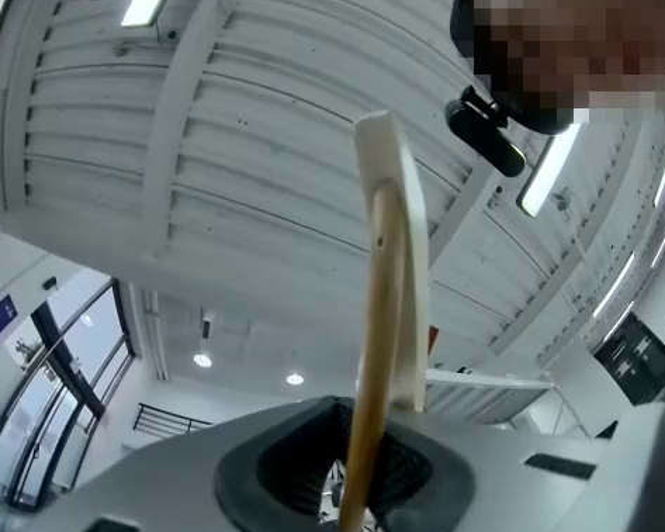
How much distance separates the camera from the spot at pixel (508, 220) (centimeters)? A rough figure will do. 158
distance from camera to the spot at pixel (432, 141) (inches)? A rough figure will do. 50
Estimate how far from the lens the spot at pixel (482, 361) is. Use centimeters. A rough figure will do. 238
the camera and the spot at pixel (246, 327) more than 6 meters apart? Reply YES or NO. NO
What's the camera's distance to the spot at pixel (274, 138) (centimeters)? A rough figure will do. 119
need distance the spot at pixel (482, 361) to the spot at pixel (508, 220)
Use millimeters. 1982
